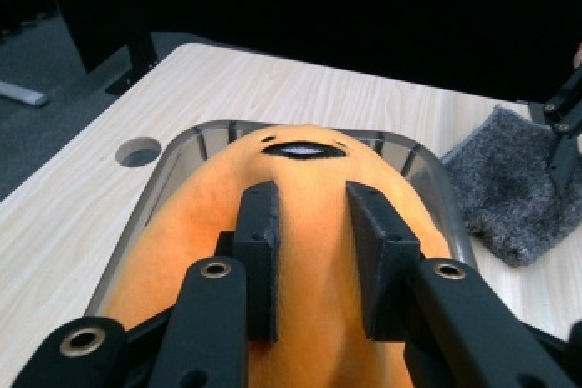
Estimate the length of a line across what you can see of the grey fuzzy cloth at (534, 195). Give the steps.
True span ~ 12.8 cm
Endpoints: (475, 132), (569, 233)
Apparent span = sqrt((569 - 475)**2 + (233 - 132)**2) = 138 px
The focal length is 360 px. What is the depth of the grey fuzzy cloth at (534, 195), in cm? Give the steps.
Distance = focal length * true span / apparent span = 360 * 12.8 / 138 = 33.4 cm
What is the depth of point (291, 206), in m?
0.09
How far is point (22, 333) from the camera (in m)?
0.27
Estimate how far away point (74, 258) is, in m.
0.31
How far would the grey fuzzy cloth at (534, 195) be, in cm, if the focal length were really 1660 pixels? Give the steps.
Distance = focal length * true span / apparent span = 1660 * 12.8 / 138 = 154.0 cm
